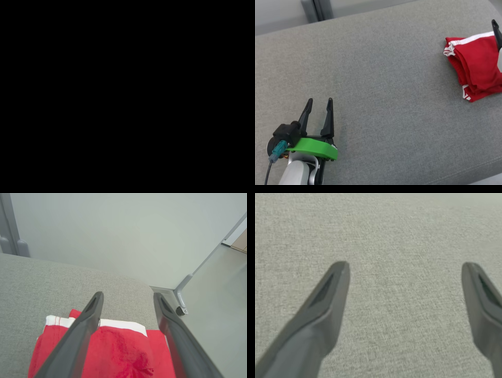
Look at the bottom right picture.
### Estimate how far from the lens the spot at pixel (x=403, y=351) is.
174 mm.

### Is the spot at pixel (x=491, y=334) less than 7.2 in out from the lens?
Yes.

